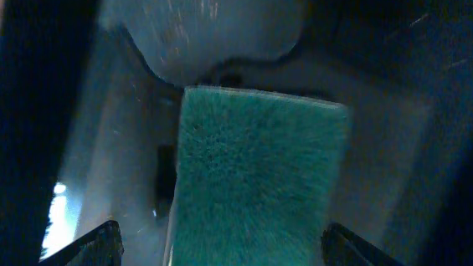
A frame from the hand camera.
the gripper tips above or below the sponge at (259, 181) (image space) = below
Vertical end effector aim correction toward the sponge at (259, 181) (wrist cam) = up
